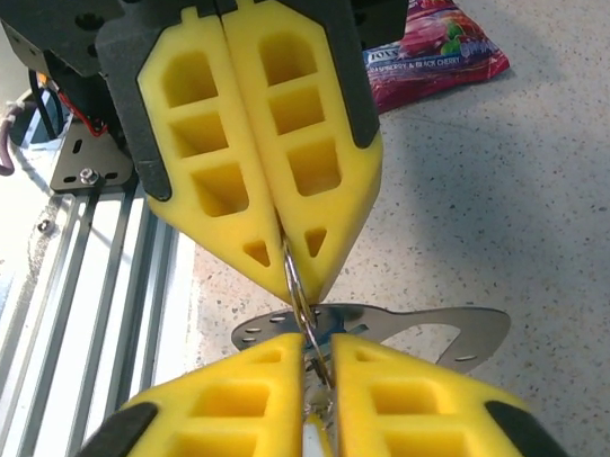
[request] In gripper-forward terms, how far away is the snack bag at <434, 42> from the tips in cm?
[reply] 32.9 cm
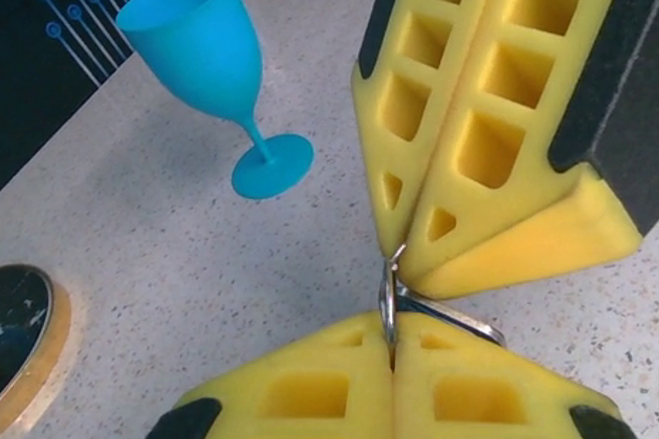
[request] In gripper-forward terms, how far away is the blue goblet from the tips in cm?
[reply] 27.7 cm
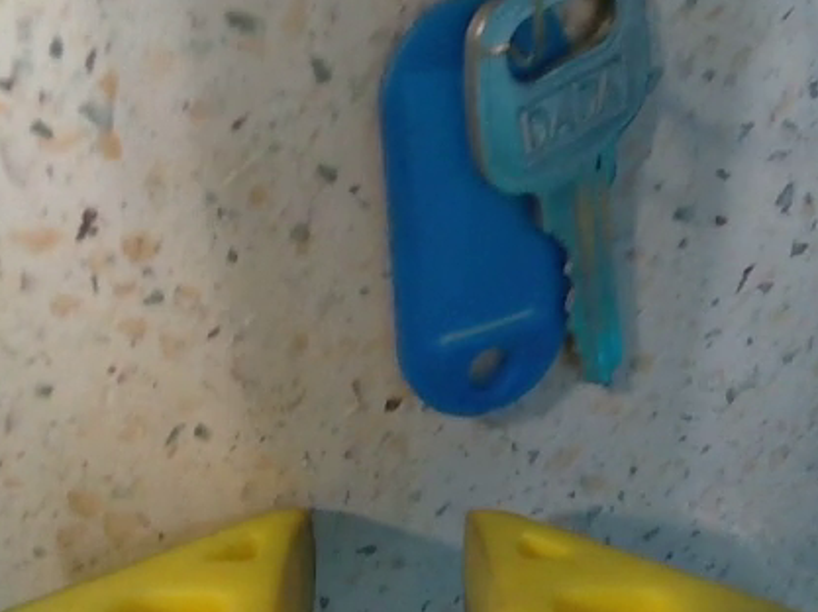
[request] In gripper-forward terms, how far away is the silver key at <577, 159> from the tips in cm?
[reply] 0.9 cm
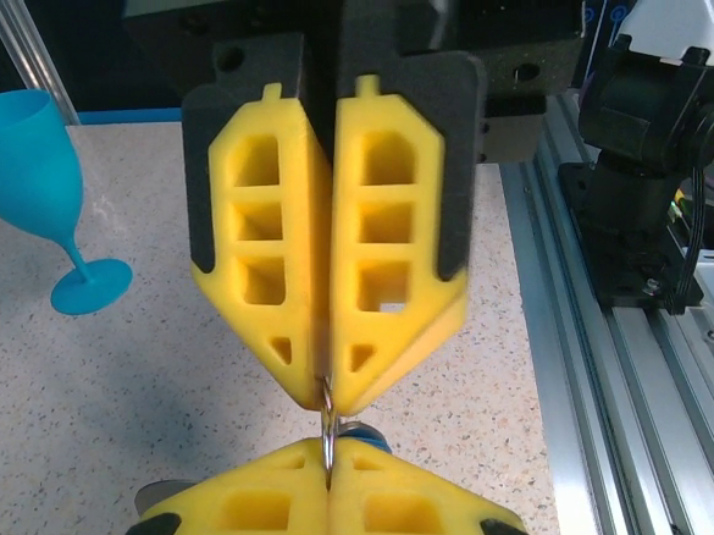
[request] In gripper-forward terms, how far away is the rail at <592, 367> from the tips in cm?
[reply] 20.6 cm
